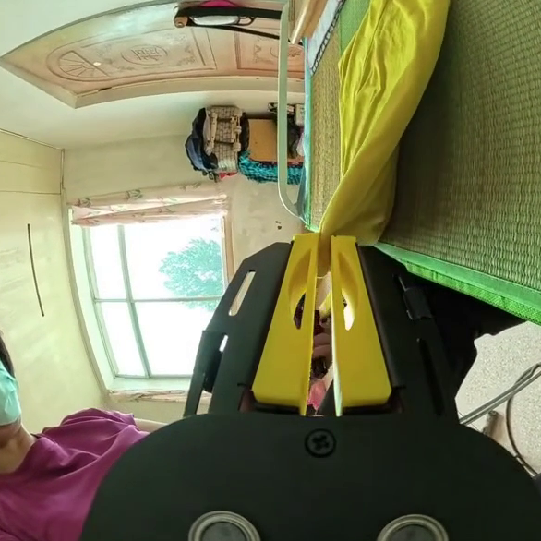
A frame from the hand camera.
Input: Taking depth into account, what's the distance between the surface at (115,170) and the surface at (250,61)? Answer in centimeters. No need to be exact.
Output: About 216 centimeters.
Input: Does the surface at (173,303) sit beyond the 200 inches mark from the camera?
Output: no
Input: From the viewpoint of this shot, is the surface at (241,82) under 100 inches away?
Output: yes
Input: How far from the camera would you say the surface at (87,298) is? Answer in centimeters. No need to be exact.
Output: It's about 328 centimeters away.
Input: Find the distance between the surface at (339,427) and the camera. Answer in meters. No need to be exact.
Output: 0.05 meters.
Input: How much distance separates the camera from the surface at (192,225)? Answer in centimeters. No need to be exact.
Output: It's 306 centimeters away.
